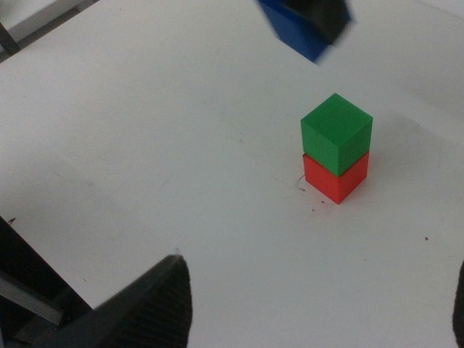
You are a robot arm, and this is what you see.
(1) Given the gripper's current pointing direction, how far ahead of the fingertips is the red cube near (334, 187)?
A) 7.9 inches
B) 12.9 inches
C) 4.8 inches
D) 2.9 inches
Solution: B
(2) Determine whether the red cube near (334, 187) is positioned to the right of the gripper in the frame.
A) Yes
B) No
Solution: A
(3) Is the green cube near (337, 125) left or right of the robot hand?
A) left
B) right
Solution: B
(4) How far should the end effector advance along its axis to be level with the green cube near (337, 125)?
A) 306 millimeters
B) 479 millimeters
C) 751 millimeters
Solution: A
